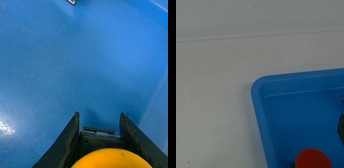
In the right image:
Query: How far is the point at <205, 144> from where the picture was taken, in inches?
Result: 12.4 in
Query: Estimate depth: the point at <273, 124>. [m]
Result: 0.346 m
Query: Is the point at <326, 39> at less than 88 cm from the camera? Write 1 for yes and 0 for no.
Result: 1
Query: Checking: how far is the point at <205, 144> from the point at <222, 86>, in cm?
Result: 11.5 cm
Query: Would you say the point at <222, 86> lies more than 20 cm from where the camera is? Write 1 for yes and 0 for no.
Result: 1
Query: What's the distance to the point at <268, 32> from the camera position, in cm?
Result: 51.5 cm
